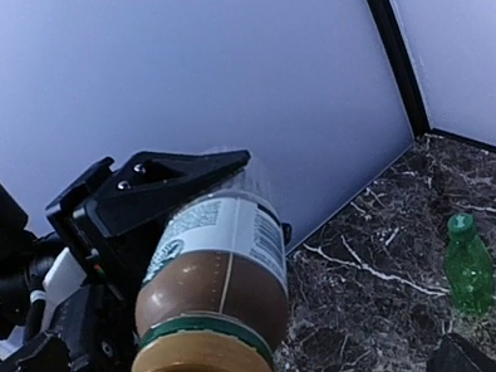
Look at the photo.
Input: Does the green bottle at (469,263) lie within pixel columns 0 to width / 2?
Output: no
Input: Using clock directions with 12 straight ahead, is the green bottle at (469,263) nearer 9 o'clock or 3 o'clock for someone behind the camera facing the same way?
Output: 3 o'clock
